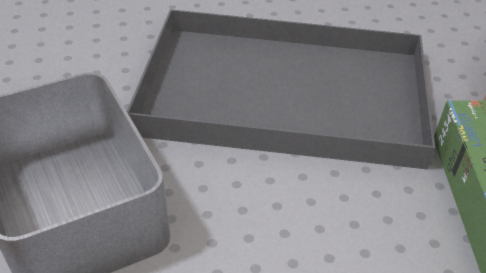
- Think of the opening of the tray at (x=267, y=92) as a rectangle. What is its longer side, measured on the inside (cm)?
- 20.8 cm.
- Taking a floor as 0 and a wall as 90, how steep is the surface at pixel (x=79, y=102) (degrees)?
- 90 deg.
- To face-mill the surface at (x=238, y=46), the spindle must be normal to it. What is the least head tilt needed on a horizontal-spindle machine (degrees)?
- 90 deg.
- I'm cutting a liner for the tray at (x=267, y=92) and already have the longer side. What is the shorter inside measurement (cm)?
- 13.3 cm.
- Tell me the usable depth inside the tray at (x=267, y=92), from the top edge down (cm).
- 1.9 cm.
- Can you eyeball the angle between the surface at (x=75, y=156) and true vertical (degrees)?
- 90 deg.
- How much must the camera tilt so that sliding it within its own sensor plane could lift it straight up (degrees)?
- 43 deg.
